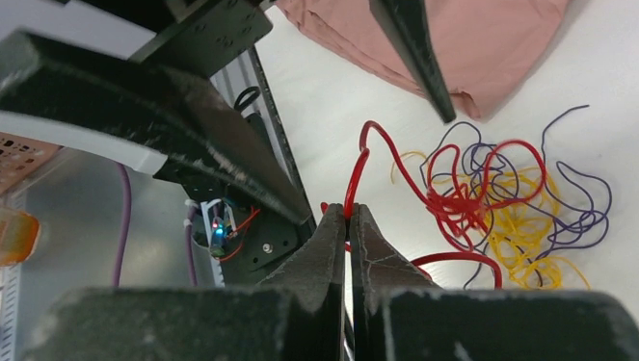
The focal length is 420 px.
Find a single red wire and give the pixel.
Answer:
(360, 163)

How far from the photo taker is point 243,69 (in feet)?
1.973

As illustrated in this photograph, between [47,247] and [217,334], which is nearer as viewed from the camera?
[217,334]

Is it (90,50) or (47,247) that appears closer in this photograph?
(90,50)

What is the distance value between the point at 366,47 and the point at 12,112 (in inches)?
17.01

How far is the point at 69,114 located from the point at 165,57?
0.046 m

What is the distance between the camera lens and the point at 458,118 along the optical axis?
1.363 feet

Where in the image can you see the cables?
(510, 216)

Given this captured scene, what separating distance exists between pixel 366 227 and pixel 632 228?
30.7 centimetres

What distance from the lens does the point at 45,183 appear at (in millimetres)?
729

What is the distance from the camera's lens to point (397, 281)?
8.0 cm

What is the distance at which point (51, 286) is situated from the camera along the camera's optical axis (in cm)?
62.7

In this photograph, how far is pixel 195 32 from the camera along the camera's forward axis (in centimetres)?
15.1

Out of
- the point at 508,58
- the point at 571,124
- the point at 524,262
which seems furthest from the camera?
the point at 508,58

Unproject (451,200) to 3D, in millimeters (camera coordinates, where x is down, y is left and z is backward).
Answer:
(19, -124, -383)

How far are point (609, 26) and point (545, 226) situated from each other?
0.689 feet

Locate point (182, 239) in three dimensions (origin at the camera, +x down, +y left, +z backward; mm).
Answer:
(73, 170, -540)

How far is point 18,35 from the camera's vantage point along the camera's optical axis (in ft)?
0.342

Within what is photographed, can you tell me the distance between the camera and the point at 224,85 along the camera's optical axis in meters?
0.608
